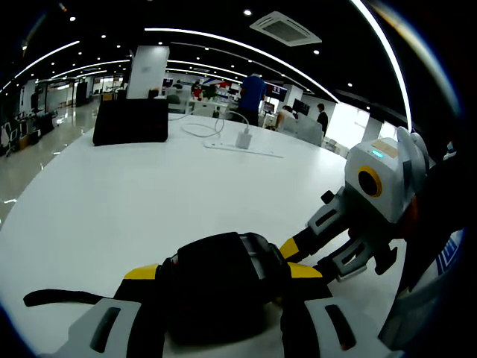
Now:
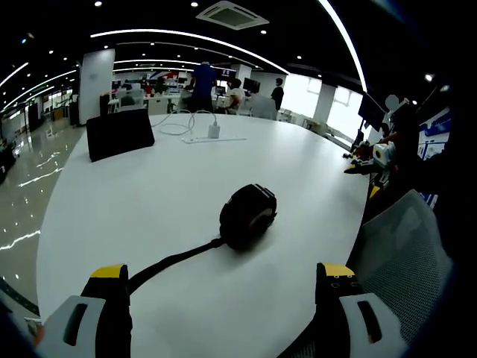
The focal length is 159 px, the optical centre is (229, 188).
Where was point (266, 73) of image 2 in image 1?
[316, 98]
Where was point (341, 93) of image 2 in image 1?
[387, 129]
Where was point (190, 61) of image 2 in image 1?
[243, 74]
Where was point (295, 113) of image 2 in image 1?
[340, 145]
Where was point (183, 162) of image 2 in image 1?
[188, 168]
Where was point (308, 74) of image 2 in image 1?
[357, 104]
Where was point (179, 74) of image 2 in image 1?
[231, 85]
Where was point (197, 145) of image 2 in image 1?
[218, 151]
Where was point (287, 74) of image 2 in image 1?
[336, 103]
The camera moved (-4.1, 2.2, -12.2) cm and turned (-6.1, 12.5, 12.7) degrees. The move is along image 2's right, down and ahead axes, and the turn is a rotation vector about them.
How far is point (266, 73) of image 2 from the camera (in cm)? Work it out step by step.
Match in image 1: (316, 98)
Lens distortion: too large to triangulate
Estimated depth ~ 566.4 cm
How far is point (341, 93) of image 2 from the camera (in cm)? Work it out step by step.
Match in image 1: (387, 129)
Lens distortion: too large to triangulate
Estimated depth ~ 363.5 cm
